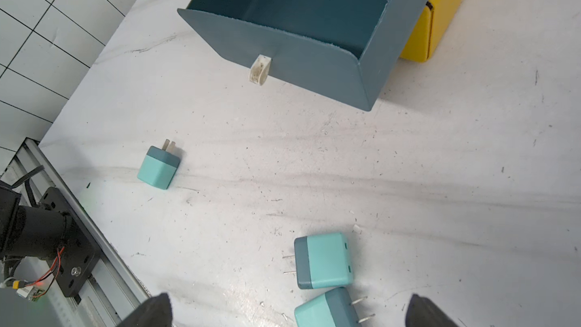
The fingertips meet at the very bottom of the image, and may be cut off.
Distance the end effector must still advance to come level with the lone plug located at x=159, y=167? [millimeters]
about 249 mm
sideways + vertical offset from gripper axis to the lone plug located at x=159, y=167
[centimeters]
17.2 cm left; 8.2 cm down
